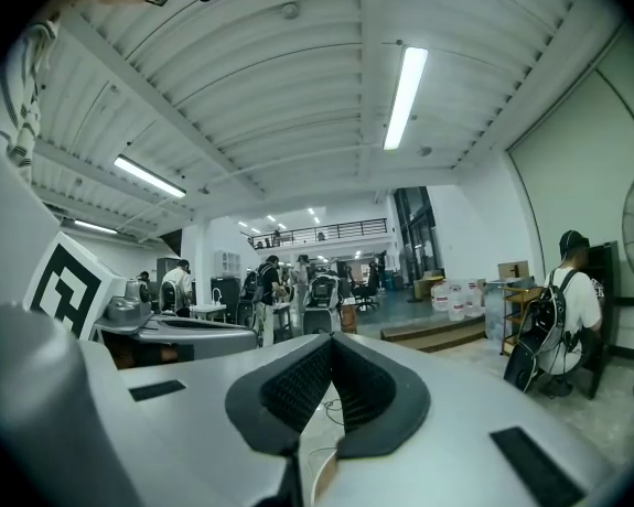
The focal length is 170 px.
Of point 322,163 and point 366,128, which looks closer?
point 366,128

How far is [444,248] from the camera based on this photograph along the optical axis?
3.264m

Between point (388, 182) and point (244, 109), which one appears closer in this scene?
point (244, 109)

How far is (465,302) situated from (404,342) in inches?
48.70

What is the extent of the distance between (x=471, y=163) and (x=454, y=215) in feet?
3.766

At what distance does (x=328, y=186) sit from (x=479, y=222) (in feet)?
8.947

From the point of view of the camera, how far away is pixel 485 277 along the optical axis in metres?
2.024

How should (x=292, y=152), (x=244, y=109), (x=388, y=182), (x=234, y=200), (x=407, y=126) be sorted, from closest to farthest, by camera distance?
1. (x=244, y=109)
2. (x=407, y=126)
3. (x=292, y=152)
4. (x=388, y=182)
5. (x=234, y=200)

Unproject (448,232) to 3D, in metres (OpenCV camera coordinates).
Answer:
(2.897, -0.476, 3.047)

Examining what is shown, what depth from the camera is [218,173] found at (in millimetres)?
2297

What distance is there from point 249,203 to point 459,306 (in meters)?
4.057

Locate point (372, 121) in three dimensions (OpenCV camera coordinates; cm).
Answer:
(60.1, -150.5, 153.4)

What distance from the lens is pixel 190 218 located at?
3.294 m

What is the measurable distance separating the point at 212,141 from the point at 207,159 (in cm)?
22.6

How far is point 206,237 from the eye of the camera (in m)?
3.321

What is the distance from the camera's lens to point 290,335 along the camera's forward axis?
264.1 cm

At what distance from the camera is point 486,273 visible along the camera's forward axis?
199.4 centimetres

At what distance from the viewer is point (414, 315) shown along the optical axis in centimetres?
255.2

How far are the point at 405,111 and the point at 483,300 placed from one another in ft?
9.627

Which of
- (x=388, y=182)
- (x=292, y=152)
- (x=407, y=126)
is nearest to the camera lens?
(x=407, y=126)

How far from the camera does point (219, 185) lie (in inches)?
102.94

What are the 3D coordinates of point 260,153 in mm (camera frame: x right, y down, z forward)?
(-792, -1365, 2053)
